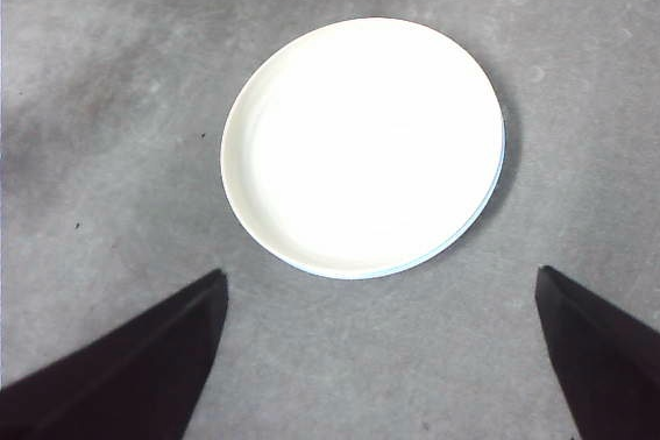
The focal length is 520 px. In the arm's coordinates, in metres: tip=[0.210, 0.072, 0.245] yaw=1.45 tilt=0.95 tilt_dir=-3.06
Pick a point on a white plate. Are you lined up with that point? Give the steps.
White plate: pixel (363, 151)
Where the gripper would land if lowered vertically: (481, 405)
Gap right in the picture ≈ -0.071 m
Gap up in the picture ≈ 0.175 m
Picture right, in the arm's axes = (cos(yaw), sin(yaw)) = (cos(1.45), sin(1.45)) = (0.121, 0.993)
Picture up, in the arm's axes = (-sin(yaw), cos(yaw)) = (-0.993, 0.121)
Move = gap right * picture right + gap up * picture up = -0.071 * (0.121, 0.993) + 0.175 * (-0.993, 0.121) = (-0.182, -0.049) m
Goal = tip + move = (0.210, 0.072) + (-0.182, -0.049) = (0.028, 0.023) m
Distance to move = sqrt((-0.182)^2 + (-0.049)^2) = 0.188 m
Lined up (within 0.02 m)? 0.188 >= 0.02, so no
